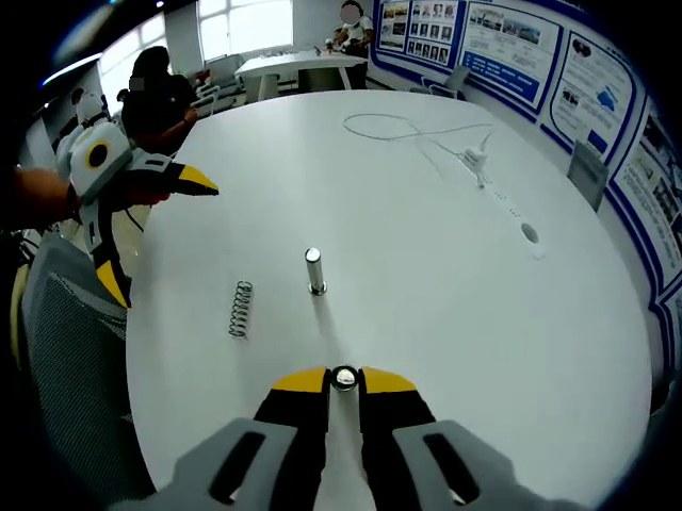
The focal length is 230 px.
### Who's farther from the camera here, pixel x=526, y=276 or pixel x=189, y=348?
Pixel x=526, y=276

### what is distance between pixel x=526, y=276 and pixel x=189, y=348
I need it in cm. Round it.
41 cm

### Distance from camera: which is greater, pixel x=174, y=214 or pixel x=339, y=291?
Pixel x=174, y=214

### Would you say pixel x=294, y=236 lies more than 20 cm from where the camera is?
Yes

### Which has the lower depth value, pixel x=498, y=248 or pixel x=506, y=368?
Pixel x=506, y=368

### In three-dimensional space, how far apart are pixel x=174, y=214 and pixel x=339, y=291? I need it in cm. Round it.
28 cm

